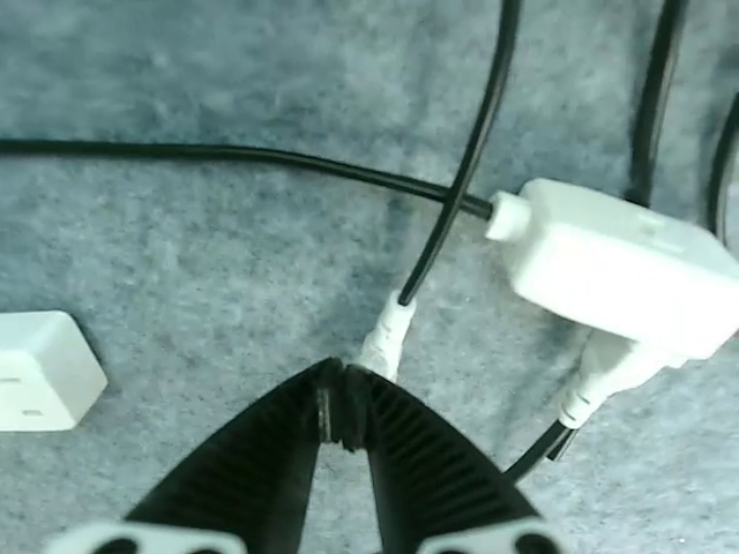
Prompt: point (141, 149) vs the plug @ (383, 335), which is further away
Response: the plug @ (383, 335)

Prompt: point (532, 100) vs point (434, 369), which is further away
Response: point (434, 369)

Prompt: Find the distance between the plug @ (383, 335) and point (141, 149). (Unit: inches) A rough figure will do.
Response: Just about 3 in.

Prompt: what depth is point (433, 169) at
(Unit: inches) A rough figure will do.
Response: The depth is 5 in.

Prompt: Where along the depth axis is point (47, 212), counting from the camera? (Unit: inches) A rough figure will do.
Response: Around 5 in.

Prompt: How far is point (532, 100) from point (113, 195)? (Unit: inches) A rough figure will do.
Response: Just about 4 in.

Prompt: Check: point (177, 188) nearer than 10 in to camera? True or false?
Response: true

